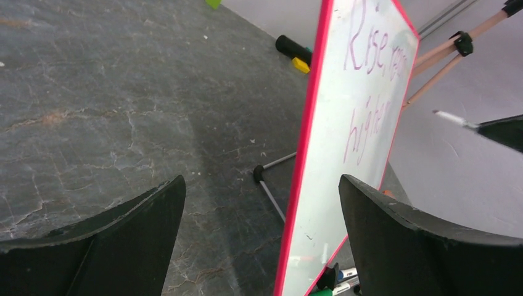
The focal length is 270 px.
Is the whiteboard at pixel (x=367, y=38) leftward or rightward of the gripper? right
From the camera, how far is the whiteboard, in meters? No need to be exact. 0.22
